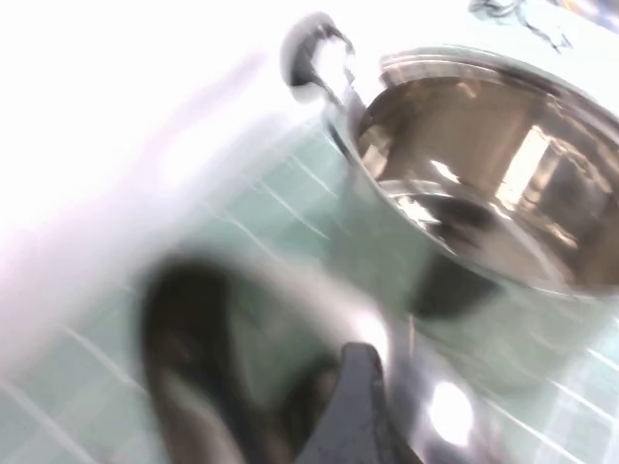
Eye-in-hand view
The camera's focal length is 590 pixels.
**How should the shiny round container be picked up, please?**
Gently grip its rim or handle.

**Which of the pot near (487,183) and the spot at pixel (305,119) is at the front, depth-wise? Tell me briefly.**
The pot near (487,183) is nearer the lens.

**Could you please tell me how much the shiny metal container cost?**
I'm sorry, but its price can't be told from a photo.

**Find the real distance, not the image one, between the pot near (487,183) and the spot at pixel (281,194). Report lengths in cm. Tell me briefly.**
18.2 cm

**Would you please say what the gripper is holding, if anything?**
It doesn't appear to be holding anything.

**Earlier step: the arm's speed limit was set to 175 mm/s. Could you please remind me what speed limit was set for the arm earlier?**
It was 175 mm/s.

